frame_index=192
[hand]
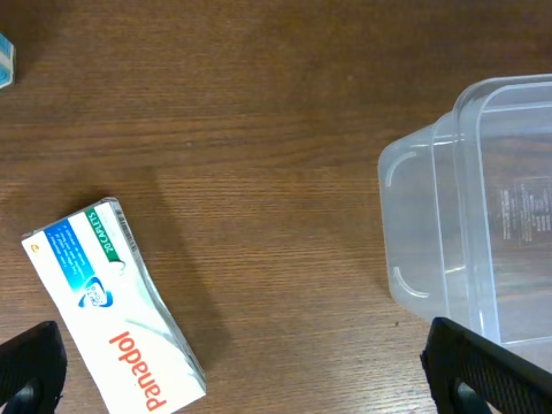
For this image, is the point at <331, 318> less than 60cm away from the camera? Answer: Yep.
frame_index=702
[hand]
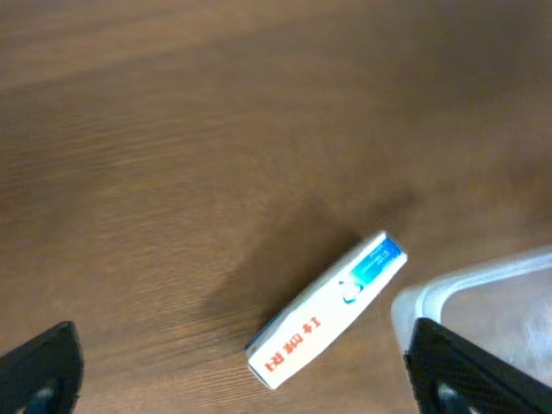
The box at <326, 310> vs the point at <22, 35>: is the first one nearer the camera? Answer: Yep.
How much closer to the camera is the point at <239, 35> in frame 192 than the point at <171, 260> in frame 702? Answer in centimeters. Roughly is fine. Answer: 5cm.
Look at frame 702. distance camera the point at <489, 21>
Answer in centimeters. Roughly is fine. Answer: Approximately 34cm.
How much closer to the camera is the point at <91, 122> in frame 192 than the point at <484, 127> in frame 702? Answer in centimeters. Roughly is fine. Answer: 10cm.
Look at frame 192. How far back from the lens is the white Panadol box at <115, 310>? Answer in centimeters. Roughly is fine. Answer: Approximately 19cm.
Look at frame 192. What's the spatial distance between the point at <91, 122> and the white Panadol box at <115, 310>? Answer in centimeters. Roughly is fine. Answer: Approximately 11cm.
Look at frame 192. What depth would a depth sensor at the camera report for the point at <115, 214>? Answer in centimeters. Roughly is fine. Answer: Approximately 19cm.
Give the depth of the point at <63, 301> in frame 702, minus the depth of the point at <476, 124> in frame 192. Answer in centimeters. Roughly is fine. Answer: 12cm.
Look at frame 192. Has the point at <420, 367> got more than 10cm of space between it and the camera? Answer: Yep.
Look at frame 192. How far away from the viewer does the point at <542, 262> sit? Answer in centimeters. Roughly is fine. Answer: Approximately 28cm.
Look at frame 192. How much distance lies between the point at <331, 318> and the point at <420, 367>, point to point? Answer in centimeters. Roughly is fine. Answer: Approximately 7cm.
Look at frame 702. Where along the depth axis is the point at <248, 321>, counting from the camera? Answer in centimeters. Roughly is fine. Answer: Approximately 29cm.
